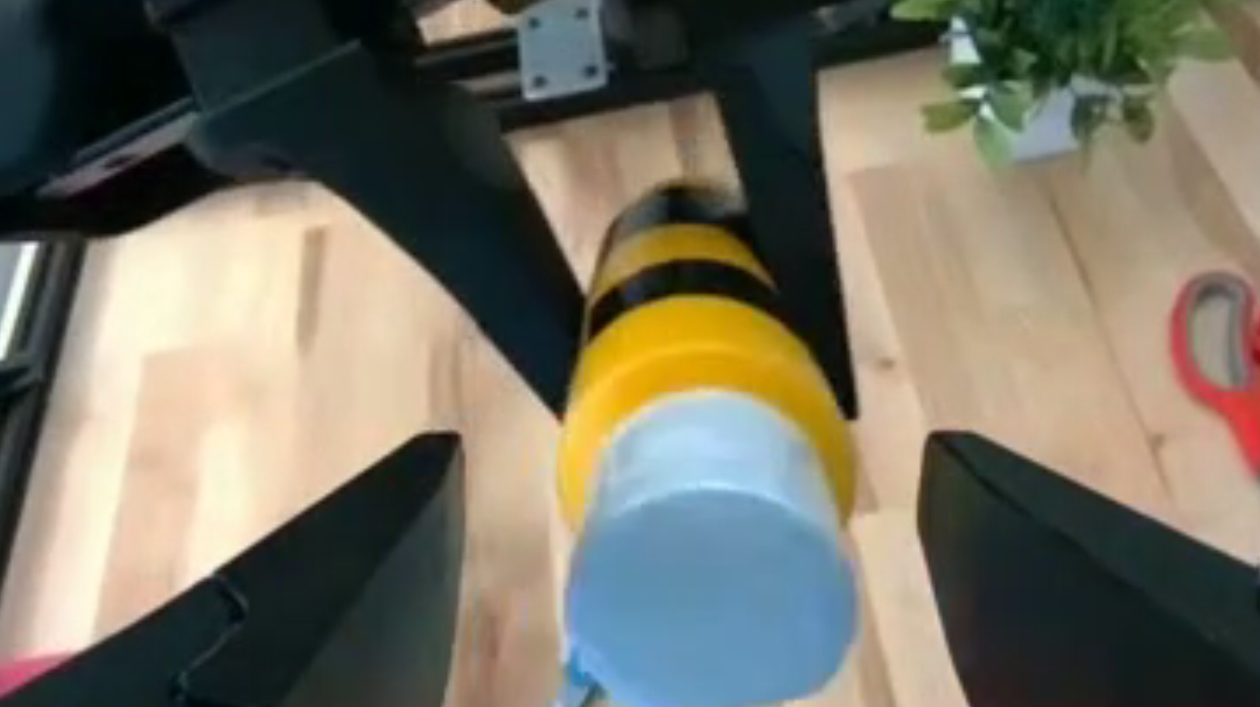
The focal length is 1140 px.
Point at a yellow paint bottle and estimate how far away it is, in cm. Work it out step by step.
Location: (705, 435)
Edge pixels: (557, 463), (847, 442)
Size in pixels = sqrt((847 - 557)**2 + (463 - 442)**2) = 291 px
Real size ~ 3.1 cm
Distance from the camera = focal length * real size / size in pixels = 1140 * 3.1 / 291 = 12.1 cm
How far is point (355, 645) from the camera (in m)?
0.072
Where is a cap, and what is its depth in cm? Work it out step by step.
Location: (712, 582)
Edge pixels: (568, 583), (838, 523)
Size in pixels = sqrt((838 - 568)**2 + (583 - 523)**2) = 277 px
Real size ~ 2.5 cm
Distance from the camera = focal length * real size / size in pixels = 1140 * 2.5 / 277 = 10.3 cm
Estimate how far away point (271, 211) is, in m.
0.679
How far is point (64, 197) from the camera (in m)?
0.173
